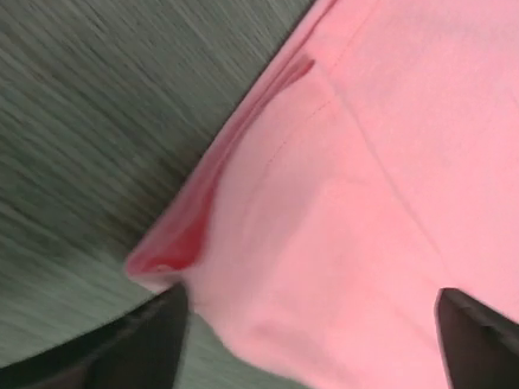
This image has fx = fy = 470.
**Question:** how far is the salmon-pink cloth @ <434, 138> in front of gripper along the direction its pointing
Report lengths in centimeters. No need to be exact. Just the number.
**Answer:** 12

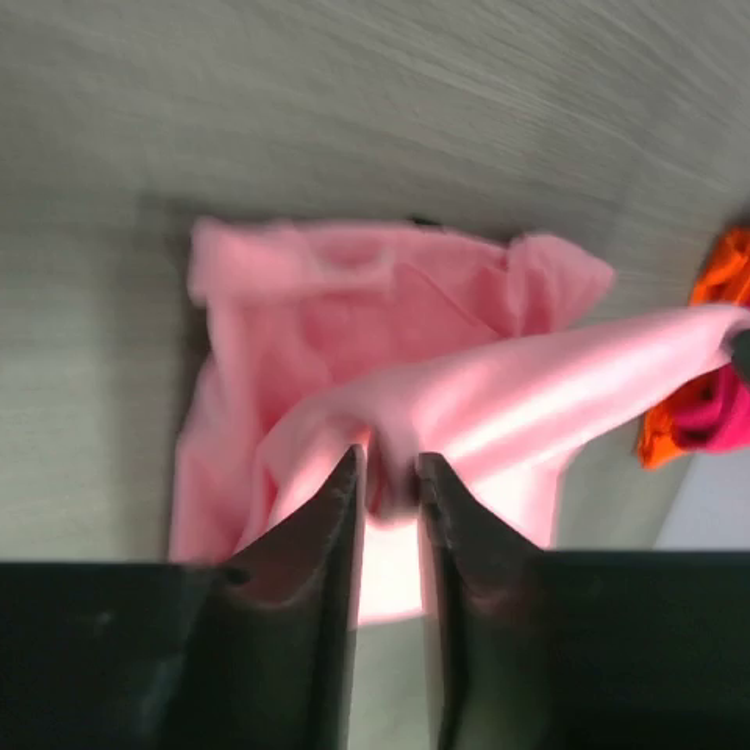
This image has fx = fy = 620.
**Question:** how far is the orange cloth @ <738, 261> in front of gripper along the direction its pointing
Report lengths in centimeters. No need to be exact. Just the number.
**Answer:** 28

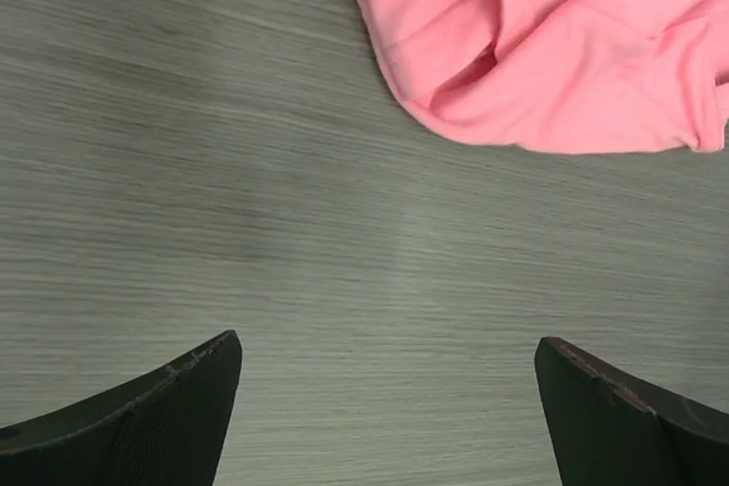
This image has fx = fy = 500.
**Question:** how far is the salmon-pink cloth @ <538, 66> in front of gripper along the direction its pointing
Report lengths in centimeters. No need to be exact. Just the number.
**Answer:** 14

